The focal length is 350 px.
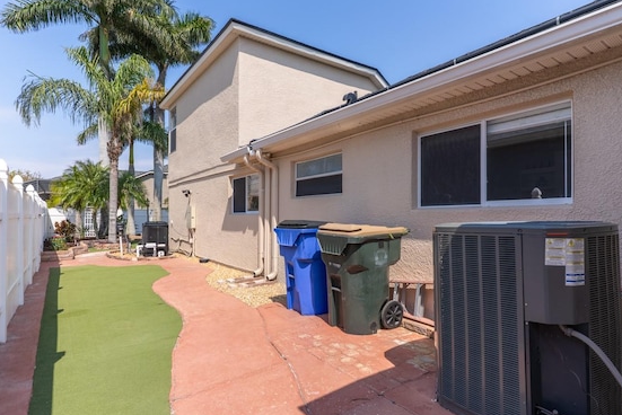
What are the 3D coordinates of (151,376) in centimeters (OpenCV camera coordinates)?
(-162, 172, 345)

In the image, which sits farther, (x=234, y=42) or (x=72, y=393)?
(x=234, y=42)

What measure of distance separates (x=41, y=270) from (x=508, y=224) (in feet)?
40.4

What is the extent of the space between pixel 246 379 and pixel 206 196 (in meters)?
9.13

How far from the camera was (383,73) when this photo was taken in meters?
12.6

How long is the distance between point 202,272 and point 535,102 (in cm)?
858

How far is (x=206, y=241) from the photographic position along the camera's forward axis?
38.3 feet

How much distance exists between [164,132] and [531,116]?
57.0ft

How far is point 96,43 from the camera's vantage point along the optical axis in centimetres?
1782

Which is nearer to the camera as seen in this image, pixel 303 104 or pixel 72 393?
pixel 72 393

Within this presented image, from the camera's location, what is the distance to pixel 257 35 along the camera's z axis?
9445 millimetres

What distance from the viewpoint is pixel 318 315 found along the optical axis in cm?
536

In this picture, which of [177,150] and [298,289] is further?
[177,150]

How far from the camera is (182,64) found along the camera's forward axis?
19319 millimetres

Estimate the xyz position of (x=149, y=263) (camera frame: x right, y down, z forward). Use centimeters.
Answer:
(-544, 189, 1154)

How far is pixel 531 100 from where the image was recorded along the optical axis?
3689 mm

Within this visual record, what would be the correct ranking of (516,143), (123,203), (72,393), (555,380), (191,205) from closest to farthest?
(555,380) → (72,393) → (516,143) → (191,205) → (123,203)

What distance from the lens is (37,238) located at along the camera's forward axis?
392 inches

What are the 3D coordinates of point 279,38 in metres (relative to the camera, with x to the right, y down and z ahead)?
(-0.88, -4.66, 9.73)

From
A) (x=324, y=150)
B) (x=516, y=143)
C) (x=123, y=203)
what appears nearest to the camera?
(x=516, y=143)

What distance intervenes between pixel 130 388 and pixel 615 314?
13.0 ft

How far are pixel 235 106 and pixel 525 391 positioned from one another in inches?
355

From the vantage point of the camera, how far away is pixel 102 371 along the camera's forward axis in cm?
356
